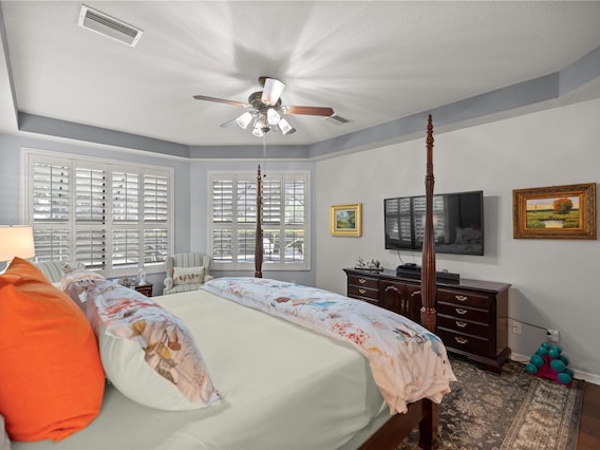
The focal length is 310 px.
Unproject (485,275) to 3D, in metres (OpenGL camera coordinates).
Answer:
(2.04, -0.55, -3.31)

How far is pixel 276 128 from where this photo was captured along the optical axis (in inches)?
125

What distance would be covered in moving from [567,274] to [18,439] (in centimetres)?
380

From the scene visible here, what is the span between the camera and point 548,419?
2148mm

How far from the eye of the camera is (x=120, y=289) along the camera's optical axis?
60.2 inches

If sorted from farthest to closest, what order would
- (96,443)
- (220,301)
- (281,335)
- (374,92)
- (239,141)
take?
(239,141), (374,92), (220,301), (281,335), (96,443)

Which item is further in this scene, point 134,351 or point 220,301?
point 220,301

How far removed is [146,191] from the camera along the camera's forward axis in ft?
15.7

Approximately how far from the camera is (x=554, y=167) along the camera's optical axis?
286 cm

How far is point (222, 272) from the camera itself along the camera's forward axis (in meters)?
5.20

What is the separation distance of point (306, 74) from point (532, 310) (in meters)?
3.12

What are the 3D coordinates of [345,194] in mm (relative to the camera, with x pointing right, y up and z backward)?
(720, 466, -4745)

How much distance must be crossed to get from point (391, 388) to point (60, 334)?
4.53ft

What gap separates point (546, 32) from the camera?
207 centimetres

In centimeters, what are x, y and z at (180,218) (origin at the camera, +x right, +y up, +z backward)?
(-197, 11, -513)

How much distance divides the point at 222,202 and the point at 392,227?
2814mm

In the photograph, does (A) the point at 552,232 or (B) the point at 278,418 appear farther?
(A) the point at 552,232

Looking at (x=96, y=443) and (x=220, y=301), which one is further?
(x=220, y=301)

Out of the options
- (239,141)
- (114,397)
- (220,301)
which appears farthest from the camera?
(239,141)

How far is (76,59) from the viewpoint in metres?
2.43

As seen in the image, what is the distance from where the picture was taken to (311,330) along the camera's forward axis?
1.83 m

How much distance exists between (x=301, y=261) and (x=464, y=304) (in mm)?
2705

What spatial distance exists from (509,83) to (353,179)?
2.24 m
